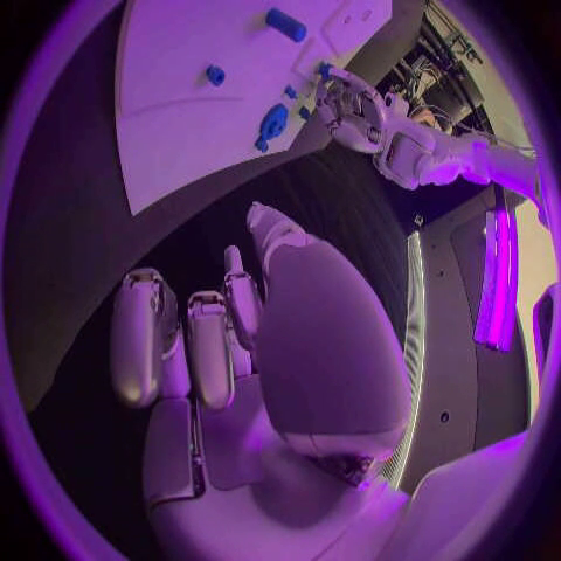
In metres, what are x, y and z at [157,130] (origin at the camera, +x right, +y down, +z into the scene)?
(-0.114, -0.115, 0.099)

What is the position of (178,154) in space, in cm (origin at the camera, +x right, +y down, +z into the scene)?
(-11.8, -12.1, 14.5)

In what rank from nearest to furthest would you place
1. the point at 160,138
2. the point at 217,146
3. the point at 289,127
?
the point at 160,138 → the point at 217,146 → the point at 289,127

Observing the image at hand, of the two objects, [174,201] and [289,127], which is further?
[289,127]

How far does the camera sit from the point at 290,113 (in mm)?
250

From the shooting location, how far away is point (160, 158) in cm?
12.7

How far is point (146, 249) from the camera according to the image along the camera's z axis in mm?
225

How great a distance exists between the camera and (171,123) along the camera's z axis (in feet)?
0.347

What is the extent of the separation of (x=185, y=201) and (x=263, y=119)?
0.583 ft

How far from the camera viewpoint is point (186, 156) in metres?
0.157

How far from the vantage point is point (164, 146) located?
0.120 m

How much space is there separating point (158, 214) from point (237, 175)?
7.69 inches

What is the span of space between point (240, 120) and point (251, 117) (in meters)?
0.024

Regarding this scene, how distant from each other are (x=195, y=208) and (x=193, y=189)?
51 millimetres

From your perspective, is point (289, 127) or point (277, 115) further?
point (289, 127)

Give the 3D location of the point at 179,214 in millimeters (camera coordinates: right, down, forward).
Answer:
(-180, -98, 250)

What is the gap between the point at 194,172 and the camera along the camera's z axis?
0.194 m

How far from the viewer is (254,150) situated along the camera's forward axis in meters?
0.273

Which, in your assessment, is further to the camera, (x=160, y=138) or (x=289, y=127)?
(x=289, y=127)

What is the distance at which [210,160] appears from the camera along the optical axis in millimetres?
204

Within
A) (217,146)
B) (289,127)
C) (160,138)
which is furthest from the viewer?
(289,127)

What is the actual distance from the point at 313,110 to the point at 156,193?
381mm
